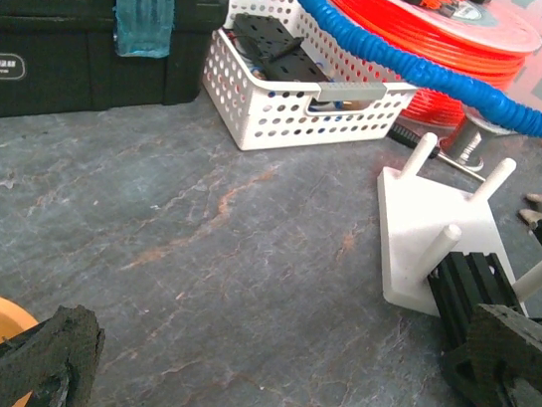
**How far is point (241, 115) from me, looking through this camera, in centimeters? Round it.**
around 37 cm

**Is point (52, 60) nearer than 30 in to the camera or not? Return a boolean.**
true

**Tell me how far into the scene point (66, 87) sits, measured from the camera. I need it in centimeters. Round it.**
around 35 cm

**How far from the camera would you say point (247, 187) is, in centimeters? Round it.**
around 36 cm

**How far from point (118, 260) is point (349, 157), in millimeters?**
around 269 mm

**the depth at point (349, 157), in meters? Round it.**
around 0.44 m

